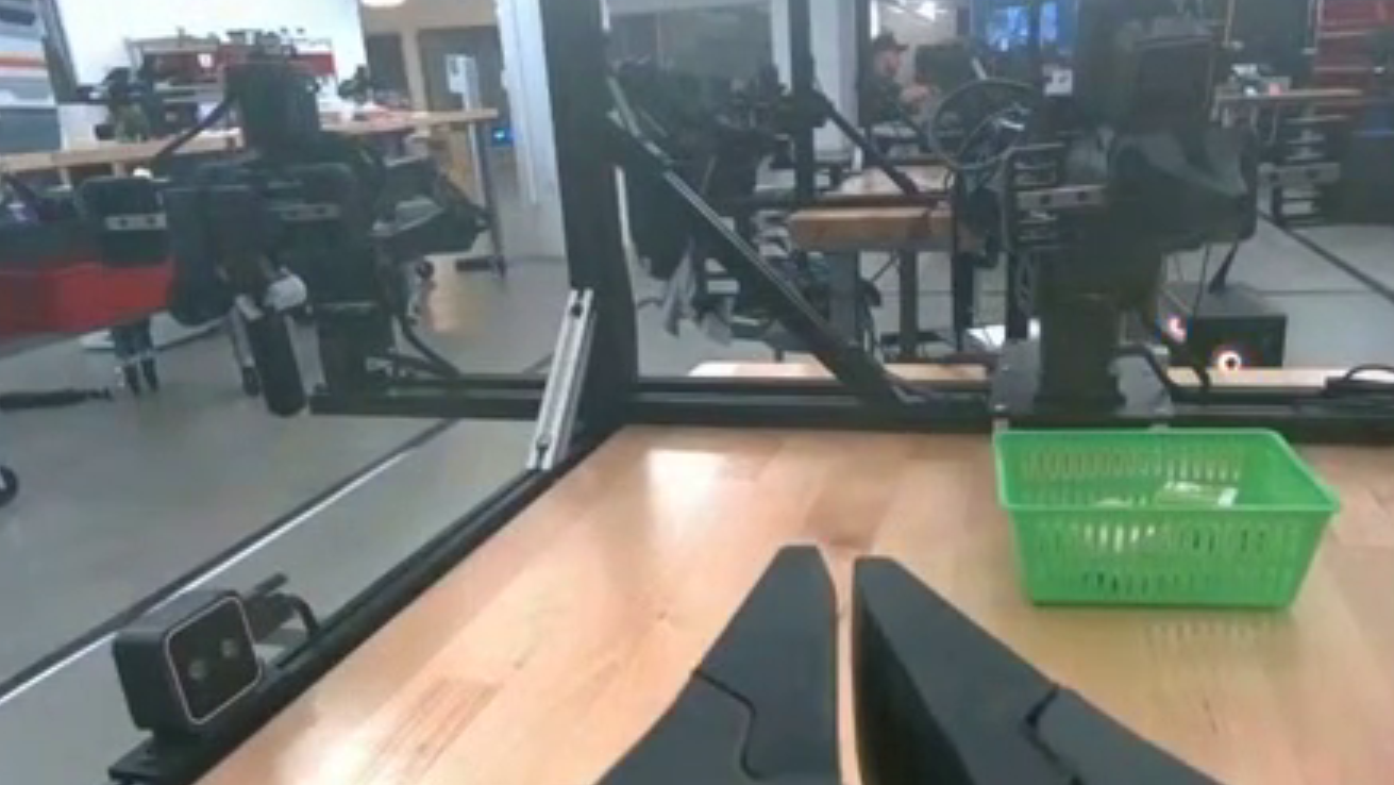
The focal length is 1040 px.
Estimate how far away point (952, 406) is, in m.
0.757
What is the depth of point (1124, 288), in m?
0.687
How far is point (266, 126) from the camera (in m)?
0.817
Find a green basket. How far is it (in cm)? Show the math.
Pixel: (1165, 515)
Edges: (1012, 518), (1328, 518)
Size in the image = 1328 - 1012 = 316 px
True size ≈ 13.9 cm
Distance = focal length · true size / size in the image = 1040 · 13.9 / 316 = 45.7 cm
